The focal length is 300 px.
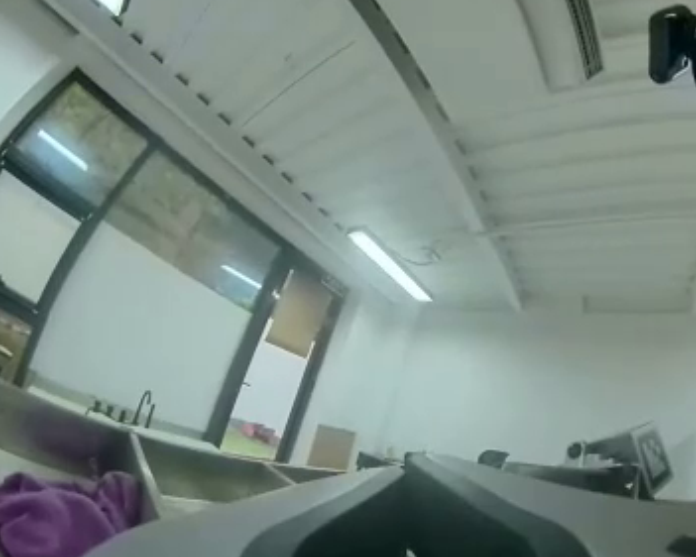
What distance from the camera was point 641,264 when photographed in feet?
5.987

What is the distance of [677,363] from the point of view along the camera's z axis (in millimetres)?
1709

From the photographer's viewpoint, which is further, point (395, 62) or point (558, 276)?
point (558, 276)

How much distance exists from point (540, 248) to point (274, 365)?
2.714 metres

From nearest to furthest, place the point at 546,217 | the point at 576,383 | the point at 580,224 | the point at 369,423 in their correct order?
the point at 580,224 < the point at 546,217 < the point at 576,383 < the point at 369,423

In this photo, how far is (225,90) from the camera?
1.978 metres

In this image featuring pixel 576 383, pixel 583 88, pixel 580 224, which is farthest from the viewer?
pixel 576 383

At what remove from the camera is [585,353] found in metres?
2.340

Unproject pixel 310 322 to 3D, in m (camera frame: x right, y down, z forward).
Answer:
(-0.407, 0.460, 3.192)

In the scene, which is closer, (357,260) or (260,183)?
(260,183)

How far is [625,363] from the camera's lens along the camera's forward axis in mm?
2048

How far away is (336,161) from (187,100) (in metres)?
1.229

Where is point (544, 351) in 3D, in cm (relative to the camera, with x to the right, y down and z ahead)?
(202.2, 73.6, 261.1)

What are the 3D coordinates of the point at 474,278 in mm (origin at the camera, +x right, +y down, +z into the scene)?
(1310, -19, 2924)

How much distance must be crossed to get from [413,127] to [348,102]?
463mm

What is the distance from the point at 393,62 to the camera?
4.458ft

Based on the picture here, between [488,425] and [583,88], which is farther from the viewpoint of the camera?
[488,425]

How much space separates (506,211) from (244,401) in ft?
9.139

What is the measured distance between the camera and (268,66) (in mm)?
1722

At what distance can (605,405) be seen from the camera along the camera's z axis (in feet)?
6.506

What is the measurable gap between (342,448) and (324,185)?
8.649 feet

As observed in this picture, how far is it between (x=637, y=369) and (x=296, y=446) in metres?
3.518

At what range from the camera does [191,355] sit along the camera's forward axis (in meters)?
2.424
